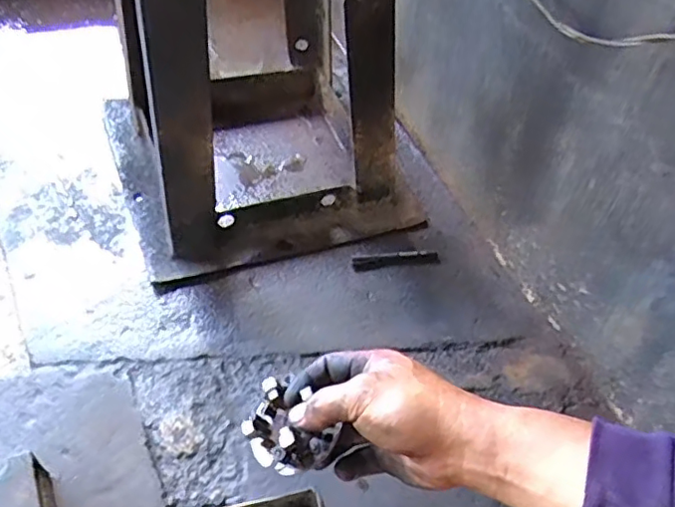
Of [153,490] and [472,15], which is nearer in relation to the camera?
[153,490]

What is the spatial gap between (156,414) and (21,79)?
73.5 centimetres

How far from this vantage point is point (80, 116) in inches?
42.43

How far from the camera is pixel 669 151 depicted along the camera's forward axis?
583mm

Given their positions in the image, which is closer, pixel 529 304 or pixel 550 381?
pixel 550 381

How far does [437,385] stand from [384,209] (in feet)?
1.959

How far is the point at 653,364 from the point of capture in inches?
26.23

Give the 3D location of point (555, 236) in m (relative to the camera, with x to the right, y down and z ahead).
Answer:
(0.289, -0.021, 0.783)

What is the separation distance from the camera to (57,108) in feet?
3.603

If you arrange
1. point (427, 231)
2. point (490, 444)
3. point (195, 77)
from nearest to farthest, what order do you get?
point (490, 444) < point (195, 77) < point (427, 231)

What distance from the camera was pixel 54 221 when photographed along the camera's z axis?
917 mm

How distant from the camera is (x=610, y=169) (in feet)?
2.180

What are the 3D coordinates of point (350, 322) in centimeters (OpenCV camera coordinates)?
(2.0, 9.7, 82.9)

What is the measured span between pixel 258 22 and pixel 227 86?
1.588 feet

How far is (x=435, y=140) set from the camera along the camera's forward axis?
101.4 cm

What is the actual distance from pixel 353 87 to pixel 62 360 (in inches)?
19.99

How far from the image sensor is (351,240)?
0.931m

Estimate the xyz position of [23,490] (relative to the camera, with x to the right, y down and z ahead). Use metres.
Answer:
(-0.308, 0.234, 0.589)

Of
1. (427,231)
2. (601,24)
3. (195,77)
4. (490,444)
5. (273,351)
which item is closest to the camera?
(490,444)

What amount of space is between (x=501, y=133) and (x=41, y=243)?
666mm

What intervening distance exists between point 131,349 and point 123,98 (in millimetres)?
506

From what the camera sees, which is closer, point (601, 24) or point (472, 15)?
point (601, 24)

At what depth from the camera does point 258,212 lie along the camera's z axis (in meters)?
0.918
